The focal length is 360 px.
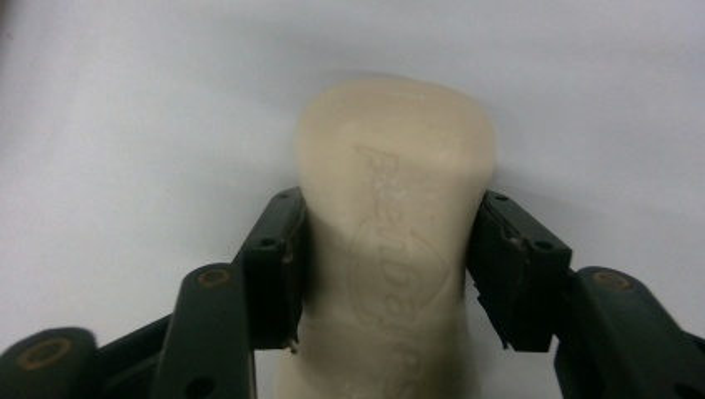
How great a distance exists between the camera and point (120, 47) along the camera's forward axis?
0.374ft

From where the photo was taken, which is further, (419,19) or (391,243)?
(419,19)

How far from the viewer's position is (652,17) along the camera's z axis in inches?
4.60

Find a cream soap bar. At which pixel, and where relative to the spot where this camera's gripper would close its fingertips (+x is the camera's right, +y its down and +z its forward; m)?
(394, 250), offset (0.000, 0.004, -0.039)

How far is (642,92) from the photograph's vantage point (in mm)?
116

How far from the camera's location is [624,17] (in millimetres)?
117

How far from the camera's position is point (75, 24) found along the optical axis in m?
0.11

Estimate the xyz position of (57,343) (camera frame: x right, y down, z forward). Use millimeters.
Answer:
(-43, 21, 52)

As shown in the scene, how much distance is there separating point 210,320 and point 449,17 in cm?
11.2

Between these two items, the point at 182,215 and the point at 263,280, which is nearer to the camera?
the point at 263,280

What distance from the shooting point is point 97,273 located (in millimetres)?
111

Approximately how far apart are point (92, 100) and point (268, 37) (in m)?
0.06

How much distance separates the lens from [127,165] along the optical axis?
4.44 inches

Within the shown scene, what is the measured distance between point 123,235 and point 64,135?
37mm

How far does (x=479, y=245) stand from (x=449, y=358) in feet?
0.08

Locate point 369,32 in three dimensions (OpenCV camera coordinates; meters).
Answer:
(0.006, -0.053, 0.115)

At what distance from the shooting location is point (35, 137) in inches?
4.44
